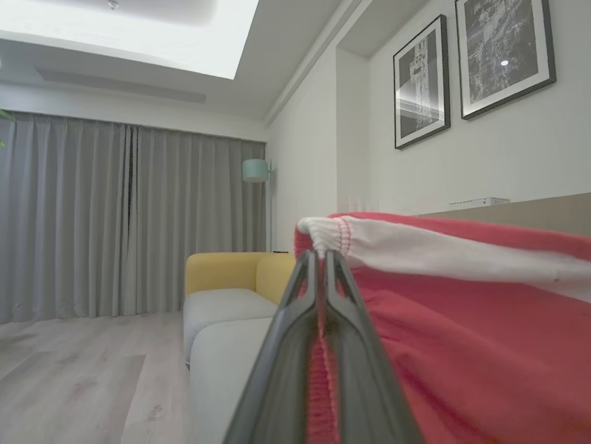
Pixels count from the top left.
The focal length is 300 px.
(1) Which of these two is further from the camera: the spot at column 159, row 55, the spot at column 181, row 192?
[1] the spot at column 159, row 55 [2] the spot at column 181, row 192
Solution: 2
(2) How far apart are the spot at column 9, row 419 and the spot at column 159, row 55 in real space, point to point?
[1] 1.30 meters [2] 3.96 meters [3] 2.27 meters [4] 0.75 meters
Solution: 3
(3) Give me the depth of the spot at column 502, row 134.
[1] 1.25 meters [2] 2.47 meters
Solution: 1
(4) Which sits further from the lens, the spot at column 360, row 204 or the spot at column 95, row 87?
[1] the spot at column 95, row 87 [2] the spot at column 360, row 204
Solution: 1
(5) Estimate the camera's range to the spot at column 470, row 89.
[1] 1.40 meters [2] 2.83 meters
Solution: 1
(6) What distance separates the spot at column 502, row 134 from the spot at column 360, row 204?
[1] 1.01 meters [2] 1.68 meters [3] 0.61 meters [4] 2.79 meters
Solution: 1
